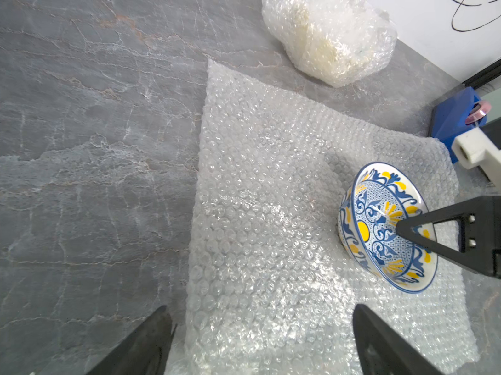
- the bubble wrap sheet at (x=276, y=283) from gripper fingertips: 0.10 m
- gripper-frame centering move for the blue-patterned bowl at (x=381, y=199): 0.14 m to the right, 0.03 m down
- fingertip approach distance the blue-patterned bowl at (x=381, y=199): 0.15 m
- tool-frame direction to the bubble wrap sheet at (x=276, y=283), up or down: down
